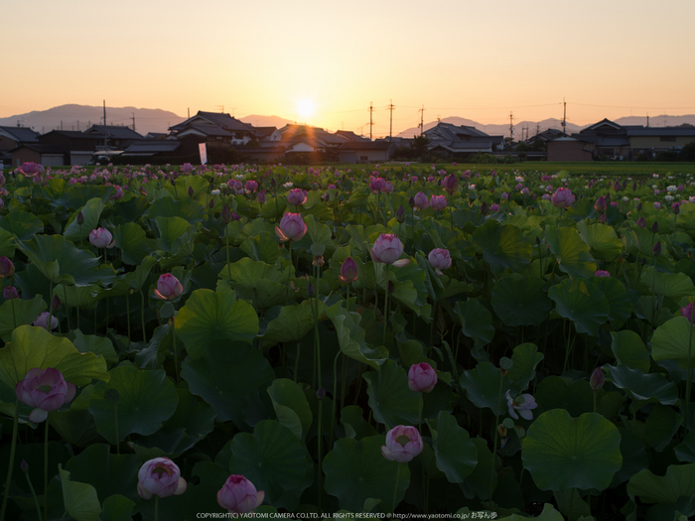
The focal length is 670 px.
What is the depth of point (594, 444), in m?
2.627
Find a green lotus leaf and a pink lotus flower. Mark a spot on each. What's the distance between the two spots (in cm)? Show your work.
Green lotus leaf: at (571, 451), depth ≈ 263.2 cm
Pink lotus flower: at (44, 392), depth ≈ 257.2 cm
Gap across the image ≈ 204.4 cm
Depth gap = 263.2 − 257.2 = 6.0 cm
Total distance = √(gap across the image² + depth gap²) = √(204.4² + 6.0²) = 204.5 cm
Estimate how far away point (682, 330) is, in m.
2.667
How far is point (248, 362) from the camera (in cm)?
265.8
